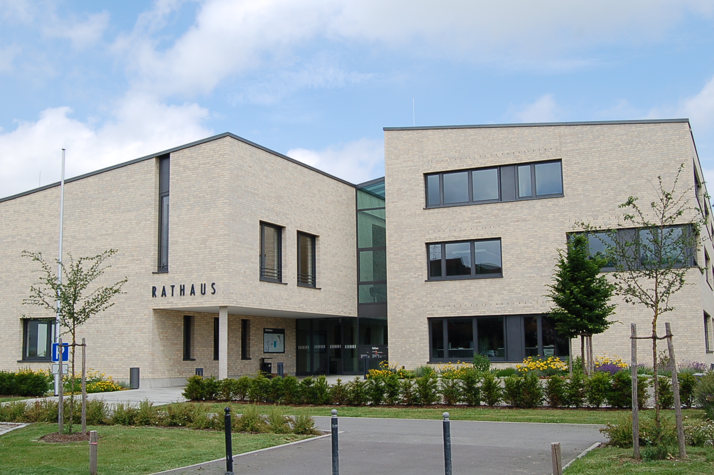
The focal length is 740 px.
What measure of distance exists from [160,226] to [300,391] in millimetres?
10933

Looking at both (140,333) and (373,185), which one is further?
(373,185)

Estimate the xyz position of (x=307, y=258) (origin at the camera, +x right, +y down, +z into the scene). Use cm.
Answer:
(-214, 90, 3160)

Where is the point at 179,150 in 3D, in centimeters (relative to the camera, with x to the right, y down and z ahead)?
(-678, -331, 2807)

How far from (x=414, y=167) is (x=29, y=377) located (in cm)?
1689

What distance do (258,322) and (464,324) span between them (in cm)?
965

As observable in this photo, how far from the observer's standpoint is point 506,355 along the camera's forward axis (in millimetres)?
28916

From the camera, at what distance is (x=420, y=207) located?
31100mm

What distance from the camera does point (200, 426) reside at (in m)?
15.9

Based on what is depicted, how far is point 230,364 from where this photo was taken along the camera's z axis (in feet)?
103

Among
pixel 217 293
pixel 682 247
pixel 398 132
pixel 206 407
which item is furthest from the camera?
pixel 398 132

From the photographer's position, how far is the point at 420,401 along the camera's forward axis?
66.3 feet

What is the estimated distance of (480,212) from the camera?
30090 millimetres

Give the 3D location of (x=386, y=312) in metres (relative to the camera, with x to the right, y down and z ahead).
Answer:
(1.35, 3.41, 33.73)

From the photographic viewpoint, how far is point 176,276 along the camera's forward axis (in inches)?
1077

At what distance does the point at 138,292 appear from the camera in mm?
28185

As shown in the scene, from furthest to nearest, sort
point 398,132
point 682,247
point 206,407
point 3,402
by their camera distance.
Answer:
point 398,132, point 3,402, point 206,407, point 682,247

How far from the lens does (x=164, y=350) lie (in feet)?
93.5

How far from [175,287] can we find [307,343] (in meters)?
10.2

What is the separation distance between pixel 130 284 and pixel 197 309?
285 centimetres

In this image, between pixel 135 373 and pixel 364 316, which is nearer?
pixel 135 373

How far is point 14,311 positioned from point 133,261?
6.92 metres
